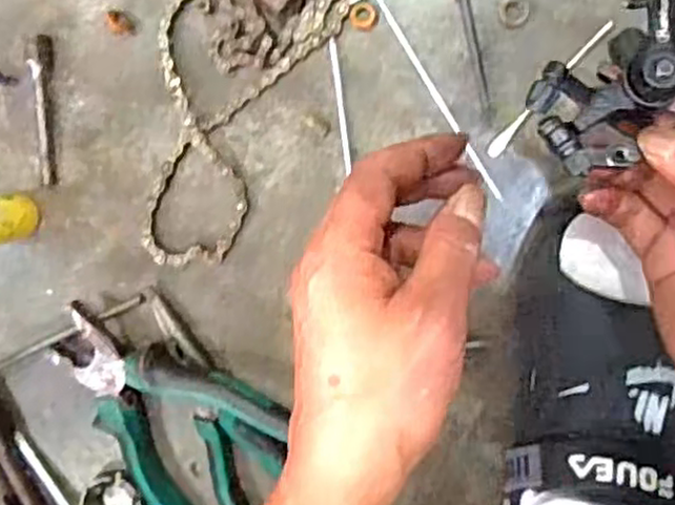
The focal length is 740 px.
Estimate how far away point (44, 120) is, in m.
0.462
